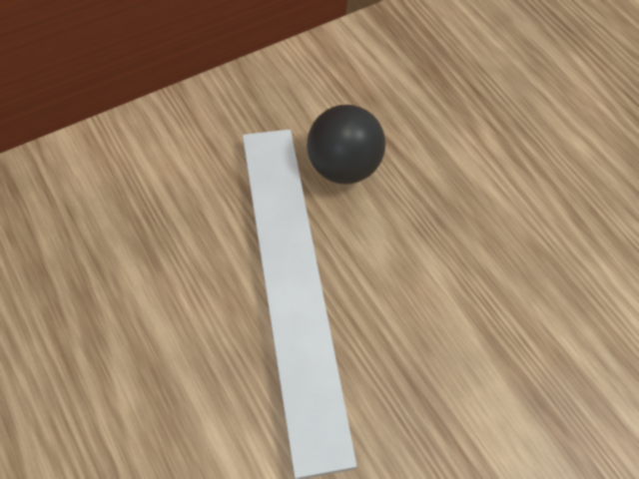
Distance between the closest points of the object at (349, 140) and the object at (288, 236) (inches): 0.3 in
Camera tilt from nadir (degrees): 28 degrees
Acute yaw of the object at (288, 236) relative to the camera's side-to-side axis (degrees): 80 degrees
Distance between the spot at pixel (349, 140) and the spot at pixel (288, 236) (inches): 2.3 in
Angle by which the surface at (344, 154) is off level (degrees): 50 degrees
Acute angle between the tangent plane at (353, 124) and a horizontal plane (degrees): 9 degrees
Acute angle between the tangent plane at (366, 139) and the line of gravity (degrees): 53 degrees
